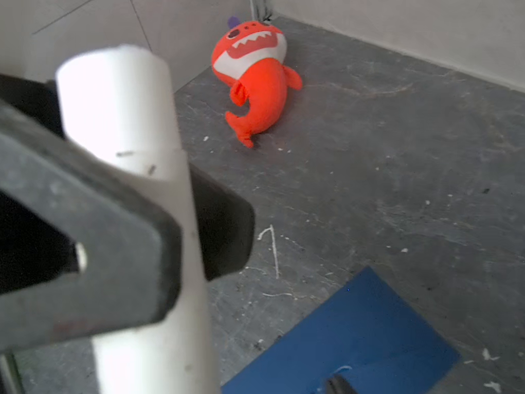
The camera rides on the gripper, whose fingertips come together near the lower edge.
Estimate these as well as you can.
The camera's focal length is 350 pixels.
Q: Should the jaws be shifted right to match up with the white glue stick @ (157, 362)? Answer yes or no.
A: No
